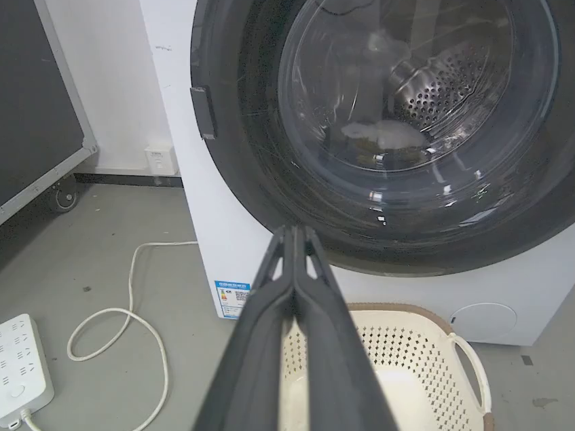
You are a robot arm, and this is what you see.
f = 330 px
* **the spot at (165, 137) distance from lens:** 1.110 meters
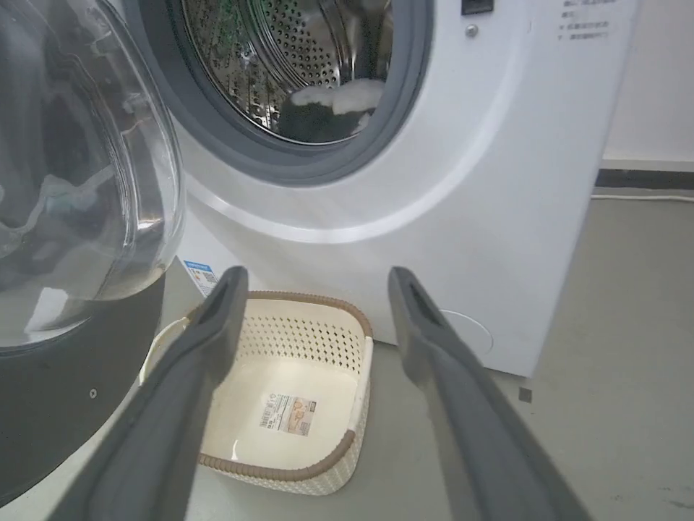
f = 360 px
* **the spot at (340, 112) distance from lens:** 0.523 meters
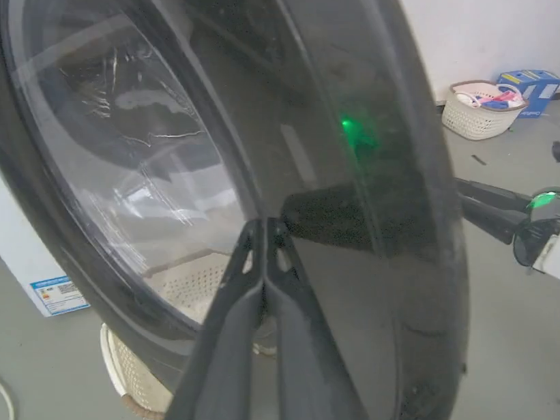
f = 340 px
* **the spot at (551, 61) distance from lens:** 1.467 meters
